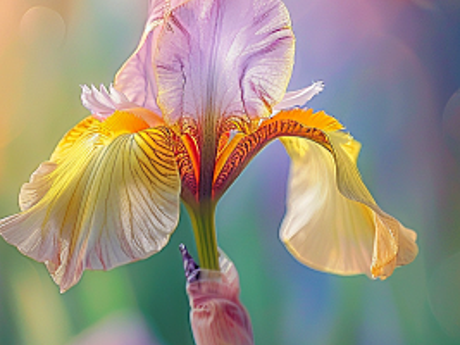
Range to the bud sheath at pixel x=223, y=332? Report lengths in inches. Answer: around 7.4 inches
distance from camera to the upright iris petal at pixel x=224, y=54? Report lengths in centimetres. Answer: around 18.1 centimetres
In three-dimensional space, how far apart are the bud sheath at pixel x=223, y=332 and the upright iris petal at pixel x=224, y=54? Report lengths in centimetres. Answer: around 7.3 centimetres
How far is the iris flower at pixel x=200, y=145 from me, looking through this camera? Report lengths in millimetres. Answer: around 191 millimetres
